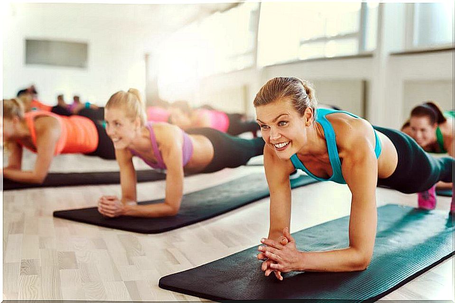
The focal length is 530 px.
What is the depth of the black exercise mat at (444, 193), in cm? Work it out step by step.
Opposite edges: (435, 192), (452, 192)
True span ≈ 11.1 cm
Apparent span = 452 − 435 = 17 px
Depth = focal length × true span / apparent span = 530 × 11.1 / 17 = 346.1 cm
